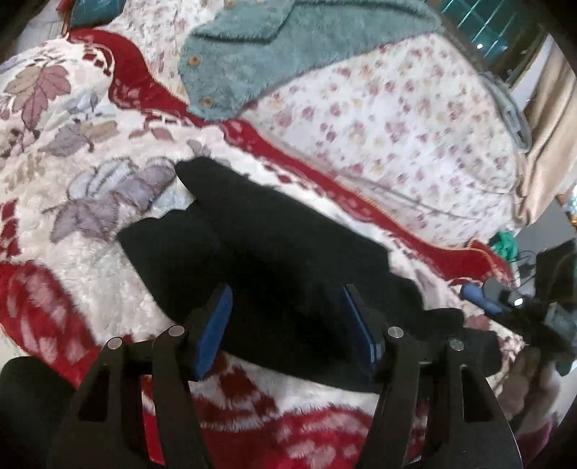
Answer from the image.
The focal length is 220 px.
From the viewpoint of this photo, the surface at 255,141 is 15.2in away.
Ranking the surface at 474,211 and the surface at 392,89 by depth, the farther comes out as the surface at 474,211.
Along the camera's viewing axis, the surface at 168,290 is 5.4in out.
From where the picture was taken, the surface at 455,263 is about 19.2in away.
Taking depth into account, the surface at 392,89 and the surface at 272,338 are 21.4in apart.
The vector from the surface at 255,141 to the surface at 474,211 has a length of 25.6in.
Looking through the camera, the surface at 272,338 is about 6.0in away.
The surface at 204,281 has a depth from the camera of 6.0in.
